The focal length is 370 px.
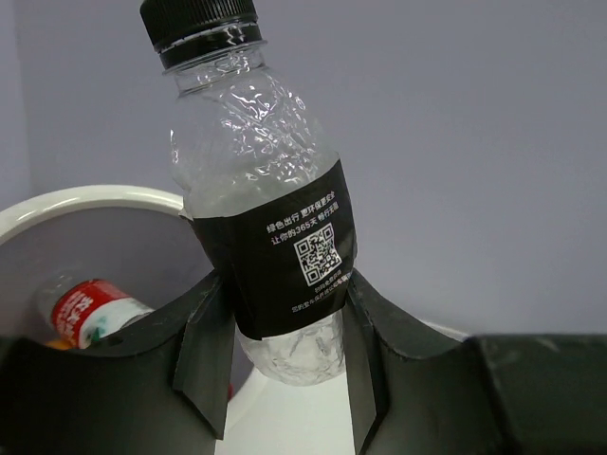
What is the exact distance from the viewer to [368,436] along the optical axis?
83mm

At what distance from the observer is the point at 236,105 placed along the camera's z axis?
0.105 meters

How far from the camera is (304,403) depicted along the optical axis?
0.587 metres

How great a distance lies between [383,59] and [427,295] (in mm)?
486

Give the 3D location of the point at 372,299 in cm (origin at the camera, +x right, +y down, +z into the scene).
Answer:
(1.9, 1.9, 10.5)

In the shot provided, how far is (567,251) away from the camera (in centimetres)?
65.3

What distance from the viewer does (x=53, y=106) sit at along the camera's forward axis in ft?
1.646

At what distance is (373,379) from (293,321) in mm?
51

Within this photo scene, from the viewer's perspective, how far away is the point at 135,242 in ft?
1.297

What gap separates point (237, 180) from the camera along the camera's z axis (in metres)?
0.104

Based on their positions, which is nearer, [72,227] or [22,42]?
[72,227]

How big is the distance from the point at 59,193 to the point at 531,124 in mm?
557

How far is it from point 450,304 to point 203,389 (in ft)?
2.512

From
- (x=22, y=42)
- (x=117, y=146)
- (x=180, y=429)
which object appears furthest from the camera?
(x=117, y=146)

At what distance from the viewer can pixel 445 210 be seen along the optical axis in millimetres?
603

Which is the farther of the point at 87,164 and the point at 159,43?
the point at 87,164

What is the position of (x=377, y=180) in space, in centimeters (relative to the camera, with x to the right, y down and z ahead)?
(10.8, -8.0, 56.8)

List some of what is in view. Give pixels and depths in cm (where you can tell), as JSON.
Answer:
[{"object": "dark-labelled clear bottle", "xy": [270, 223]}, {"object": "red-labelled bottle", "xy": [87, 308], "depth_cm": 32.4}]
